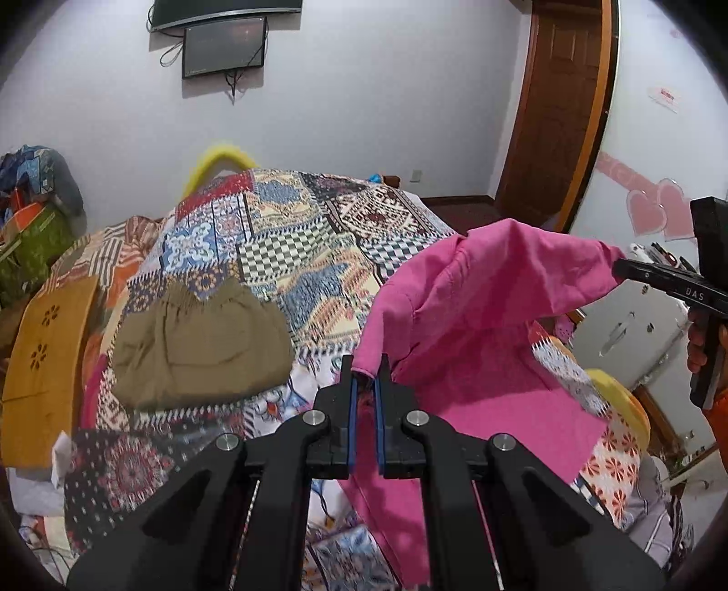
What's the straight distance from the patchwork bedspread at column 291, row 255 over to the brown door at column 559, row 114, in m? -> 2.053 m
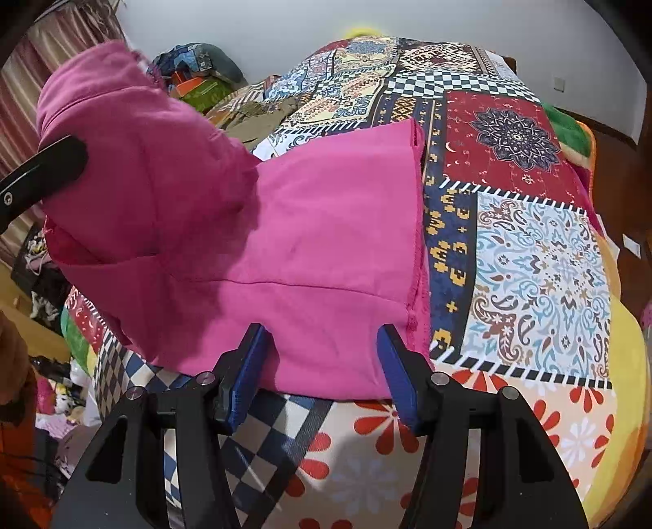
What's the straight distance from the patchwork bed at column 530, row 252 over to the point at column 397, row 290, in m? -> 0.111 m
